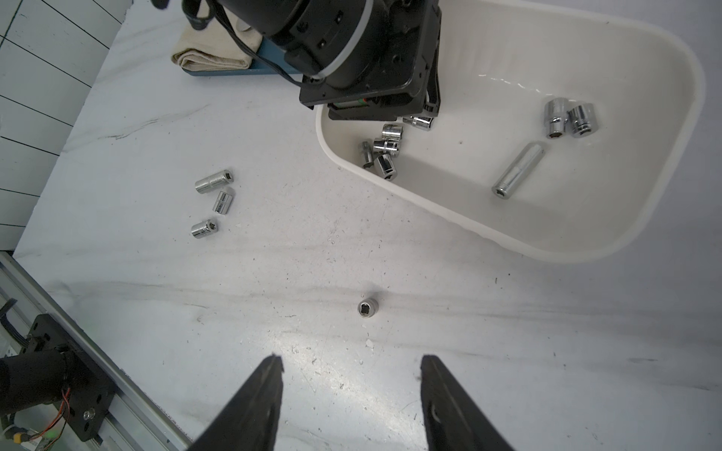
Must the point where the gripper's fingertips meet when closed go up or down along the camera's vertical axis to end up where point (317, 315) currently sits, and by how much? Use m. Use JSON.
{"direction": "down", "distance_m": 0.038}

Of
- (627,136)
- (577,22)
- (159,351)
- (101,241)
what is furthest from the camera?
(101,241)

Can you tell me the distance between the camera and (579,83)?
217mm

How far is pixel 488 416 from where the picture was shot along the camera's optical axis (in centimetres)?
20.9

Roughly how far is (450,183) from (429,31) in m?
0.132

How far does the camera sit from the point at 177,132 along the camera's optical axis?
0.381m

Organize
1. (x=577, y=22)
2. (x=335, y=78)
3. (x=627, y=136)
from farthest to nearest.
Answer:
1. (x=627, y=136)
2. (x=577, y=22)
3. (x=335, y=78)

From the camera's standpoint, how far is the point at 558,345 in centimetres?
20.4

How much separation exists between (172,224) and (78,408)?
248 mm

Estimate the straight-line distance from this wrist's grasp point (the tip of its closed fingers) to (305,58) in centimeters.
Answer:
14.2

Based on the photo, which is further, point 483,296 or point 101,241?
point 101,241

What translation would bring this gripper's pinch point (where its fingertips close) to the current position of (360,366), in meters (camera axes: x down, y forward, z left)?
(0.077, 0.150, -0.007)

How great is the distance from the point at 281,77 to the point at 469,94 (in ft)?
0.781

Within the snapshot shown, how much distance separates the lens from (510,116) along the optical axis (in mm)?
242

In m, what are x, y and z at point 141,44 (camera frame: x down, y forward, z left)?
(-0.303, 0.452, 0.377)

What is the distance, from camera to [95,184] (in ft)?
1.368

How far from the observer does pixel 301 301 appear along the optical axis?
27.5cm

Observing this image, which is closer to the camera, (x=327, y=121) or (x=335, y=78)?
(x=335, y=78)

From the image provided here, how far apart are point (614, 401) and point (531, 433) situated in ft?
0.207

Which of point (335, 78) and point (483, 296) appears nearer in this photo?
point (335, 78)

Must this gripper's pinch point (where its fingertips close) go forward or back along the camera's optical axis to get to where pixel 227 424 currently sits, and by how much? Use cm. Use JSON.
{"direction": "back", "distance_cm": 3.2}

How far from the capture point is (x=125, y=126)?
16.61 inches

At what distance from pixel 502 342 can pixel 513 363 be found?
0.016 meters

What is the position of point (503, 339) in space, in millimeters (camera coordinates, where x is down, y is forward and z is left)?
(91, 215, -129)

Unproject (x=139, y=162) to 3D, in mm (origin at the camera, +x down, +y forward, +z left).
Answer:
(-92, 394, 332)

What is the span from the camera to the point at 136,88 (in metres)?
0.432

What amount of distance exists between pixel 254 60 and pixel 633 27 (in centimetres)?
38.4
